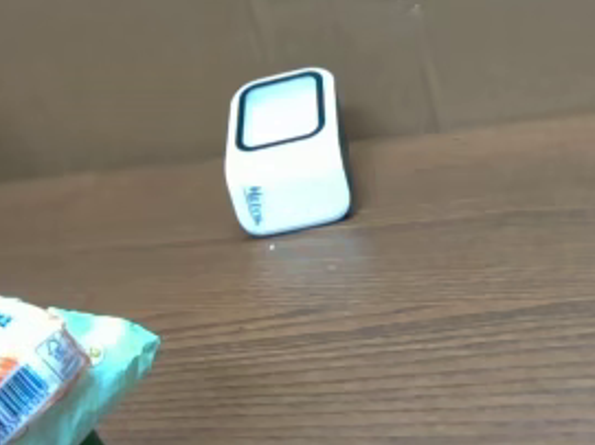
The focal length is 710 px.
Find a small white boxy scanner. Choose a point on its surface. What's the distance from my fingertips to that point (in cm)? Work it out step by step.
Where the fingertips would meet: pixel (336, 435), depth ≈ 9.5 cm
Small white boxy scanner: pixel (288, 158), depth ≈ 53.1 cm
Ahead = object depth - fingertip depth = 53.1 - 9.5 = 43.6 cm
Right of the fingertips ≈ -3.7 cm
Down from the fingertips ≈ -4.7 cm
Distance = √(ahead² + right² + down²) = √(43.6² + (-3.7)² + (-4.7)²) = 44.0 cm
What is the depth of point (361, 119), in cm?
67.8
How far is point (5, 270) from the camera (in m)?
0.625
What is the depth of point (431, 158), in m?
0.607
